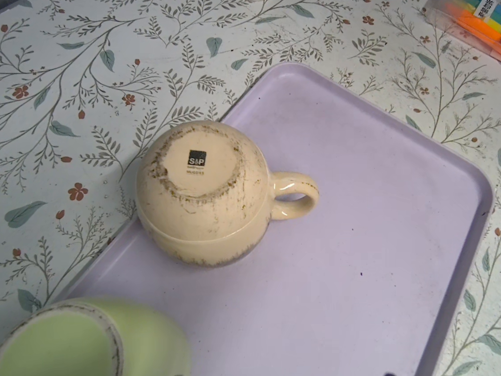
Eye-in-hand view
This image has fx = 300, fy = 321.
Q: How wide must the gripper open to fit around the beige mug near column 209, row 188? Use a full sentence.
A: To grasp the beige mug near column 209, row 188, the gripper must open about 93 mm.
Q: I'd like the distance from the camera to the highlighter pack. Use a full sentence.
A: Seen from the camera, the highlighter pack lies at a depth of 405 mm.
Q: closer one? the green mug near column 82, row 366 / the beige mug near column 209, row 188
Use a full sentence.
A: Depth-wise, of the green mug near column 82, row 366 and the beige mug near column 209, row 188, the nearer is the green mug.
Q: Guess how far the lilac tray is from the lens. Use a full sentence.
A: The lilac tray appears at a camera distance of 255 mm.
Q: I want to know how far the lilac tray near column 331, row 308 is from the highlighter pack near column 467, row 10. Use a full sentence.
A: A string stretched from the lilac tray near column 331, row 308 to the highlighter pack near column 467, row 10 would measure 422 mm.
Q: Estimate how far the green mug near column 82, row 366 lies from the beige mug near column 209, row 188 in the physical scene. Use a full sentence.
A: The actual distance between the beige mug near column 209, row 188 and the green mug near column 82, row 366 is close to 106 mm.
